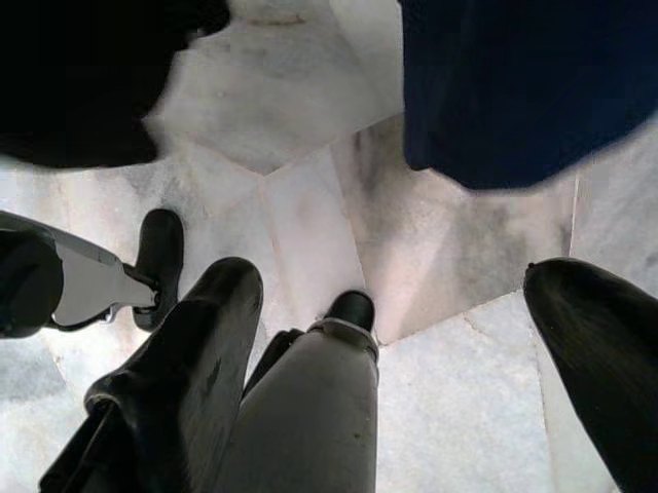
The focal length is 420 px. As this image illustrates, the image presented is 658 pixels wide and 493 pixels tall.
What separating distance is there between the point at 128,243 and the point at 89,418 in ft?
2.199

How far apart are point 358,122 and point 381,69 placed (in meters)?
0.086

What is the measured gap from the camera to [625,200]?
1.932 ft

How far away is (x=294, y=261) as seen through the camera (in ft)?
2.093

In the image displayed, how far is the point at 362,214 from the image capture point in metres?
0.625

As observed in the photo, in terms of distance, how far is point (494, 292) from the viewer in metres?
0.608

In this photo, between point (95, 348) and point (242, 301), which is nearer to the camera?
point (242, 301)

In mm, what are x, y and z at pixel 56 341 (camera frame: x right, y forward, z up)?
(-452, 679, -166)

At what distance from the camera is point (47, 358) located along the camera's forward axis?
68.0 centimetres

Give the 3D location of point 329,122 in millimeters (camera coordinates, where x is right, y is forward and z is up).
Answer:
(-1, 627, 179)

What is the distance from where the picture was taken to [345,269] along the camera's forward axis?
24.81 inches

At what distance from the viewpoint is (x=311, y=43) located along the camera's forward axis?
0.627 metres

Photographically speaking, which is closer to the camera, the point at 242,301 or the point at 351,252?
the point at 242,301

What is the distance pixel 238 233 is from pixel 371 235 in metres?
0.207

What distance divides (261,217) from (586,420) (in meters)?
0.585

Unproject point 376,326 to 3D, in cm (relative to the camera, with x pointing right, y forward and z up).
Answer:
(7.0, 62.6, -12.8)

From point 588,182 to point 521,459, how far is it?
16.50 inches

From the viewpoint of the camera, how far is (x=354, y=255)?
628 millimetres

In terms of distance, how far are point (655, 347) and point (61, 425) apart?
83.8cm

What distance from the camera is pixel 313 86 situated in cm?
62.8

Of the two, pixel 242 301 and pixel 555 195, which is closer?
pixel 242 301
